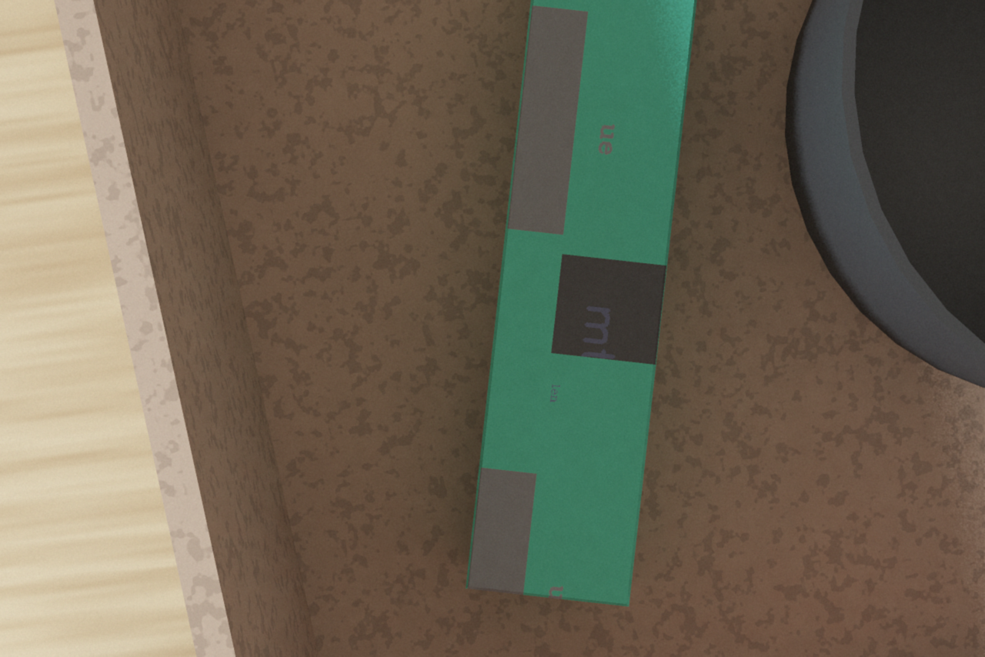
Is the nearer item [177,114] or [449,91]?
[177,114]

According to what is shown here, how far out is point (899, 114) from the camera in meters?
0.480

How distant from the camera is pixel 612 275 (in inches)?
17.64

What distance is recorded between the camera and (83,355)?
490mm

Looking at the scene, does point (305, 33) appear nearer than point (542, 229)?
No

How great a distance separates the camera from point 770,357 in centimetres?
48.5

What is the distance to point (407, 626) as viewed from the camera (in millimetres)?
487

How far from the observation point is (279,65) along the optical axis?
48.5 centimetres

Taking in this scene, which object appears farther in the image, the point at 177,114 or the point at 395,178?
the point at 395,178

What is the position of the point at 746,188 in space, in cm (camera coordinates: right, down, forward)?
(7.5, -4.1, 48.4)

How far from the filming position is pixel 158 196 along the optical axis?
39.5 cm

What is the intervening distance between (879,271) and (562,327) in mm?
87

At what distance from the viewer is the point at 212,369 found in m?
0.415

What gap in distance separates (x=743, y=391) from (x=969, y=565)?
0.277 feet

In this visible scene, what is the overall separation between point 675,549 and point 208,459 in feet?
0.526

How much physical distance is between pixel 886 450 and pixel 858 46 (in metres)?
0.119

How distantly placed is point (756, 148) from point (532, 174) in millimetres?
77

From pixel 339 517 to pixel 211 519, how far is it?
113mm

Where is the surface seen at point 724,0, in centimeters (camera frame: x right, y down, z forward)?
(6.8, -9.7, 48.4)

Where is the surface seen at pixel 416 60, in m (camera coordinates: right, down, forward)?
(-0.022, -0.079, 0.485)

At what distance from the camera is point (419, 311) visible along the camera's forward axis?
48.6cm
